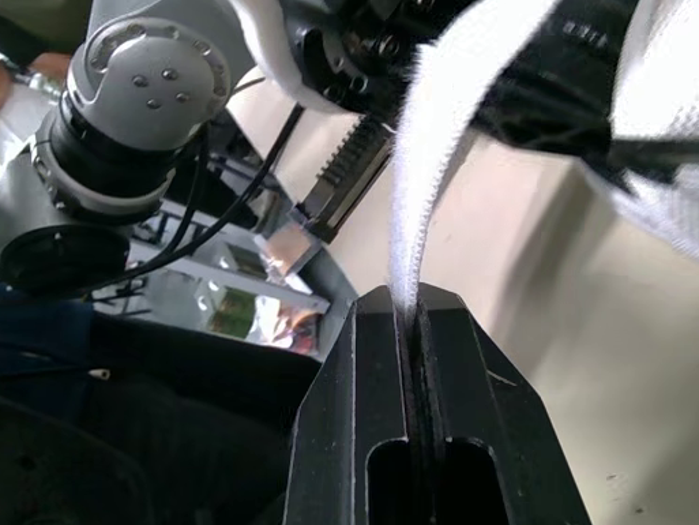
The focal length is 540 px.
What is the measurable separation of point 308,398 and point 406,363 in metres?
0.014

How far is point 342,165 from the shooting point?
14.4cm

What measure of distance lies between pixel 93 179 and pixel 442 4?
7.51 inches

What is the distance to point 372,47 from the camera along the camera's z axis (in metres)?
0.121

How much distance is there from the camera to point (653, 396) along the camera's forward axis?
0.107 meters

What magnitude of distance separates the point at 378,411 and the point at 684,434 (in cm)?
7.3

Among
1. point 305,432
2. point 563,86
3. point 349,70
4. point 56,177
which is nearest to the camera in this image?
point 305,432

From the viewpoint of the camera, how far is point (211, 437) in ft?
2.276

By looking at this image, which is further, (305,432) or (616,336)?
(616,336)

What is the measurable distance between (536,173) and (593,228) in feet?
0.091

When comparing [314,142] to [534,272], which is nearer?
[534,272]

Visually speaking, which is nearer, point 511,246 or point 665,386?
point 665,386

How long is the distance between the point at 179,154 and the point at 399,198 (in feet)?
0.631

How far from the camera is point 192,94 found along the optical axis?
0.687 feet

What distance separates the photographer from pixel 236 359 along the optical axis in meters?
0.843

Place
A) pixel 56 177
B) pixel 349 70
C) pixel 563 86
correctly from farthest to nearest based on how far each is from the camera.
pixel 56 177, pixel 349 70, pixel 563 86

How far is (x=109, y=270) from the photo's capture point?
28.4 cm

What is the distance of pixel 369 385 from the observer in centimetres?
6.7

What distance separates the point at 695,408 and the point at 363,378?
0.074 m

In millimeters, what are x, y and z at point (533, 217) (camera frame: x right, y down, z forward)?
(52, -13, 149)

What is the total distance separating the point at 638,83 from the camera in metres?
0.074

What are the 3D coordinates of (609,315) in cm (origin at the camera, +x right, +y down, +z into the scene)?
(6.0, 1.2, 12.0)

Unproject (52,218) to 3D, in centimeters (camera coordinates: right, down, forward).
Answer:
(-14.3, -2.1, 25.9)
